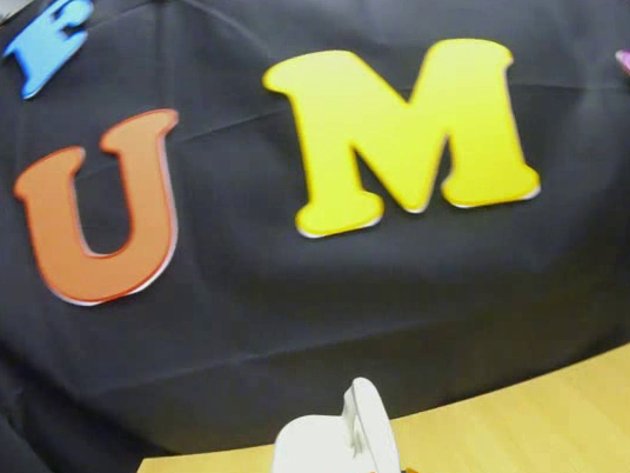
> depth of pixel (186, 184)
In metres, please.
0.493 metres.
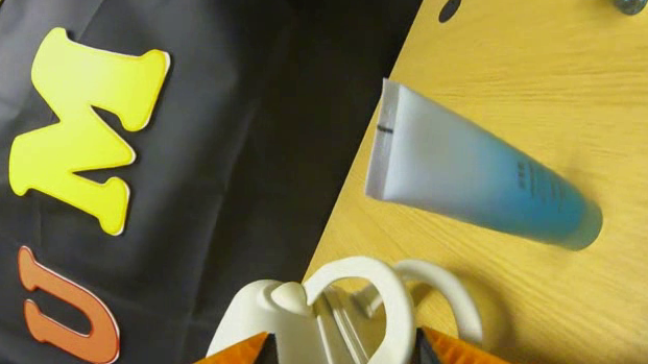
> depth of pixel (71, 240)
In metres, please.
0.474 metres.
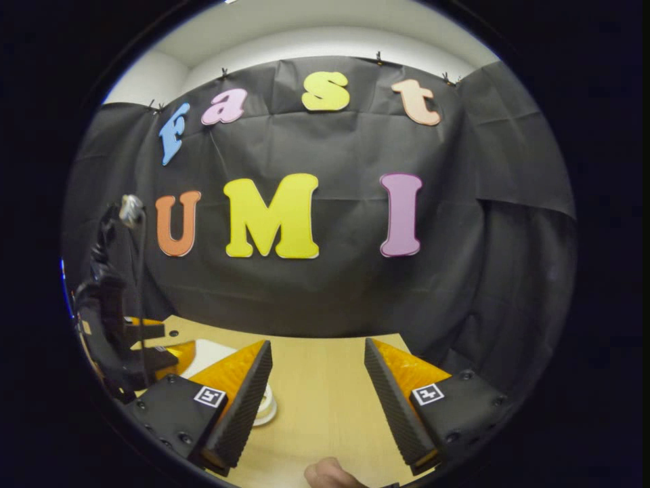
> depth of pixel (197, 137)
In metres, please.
0.751 metres.
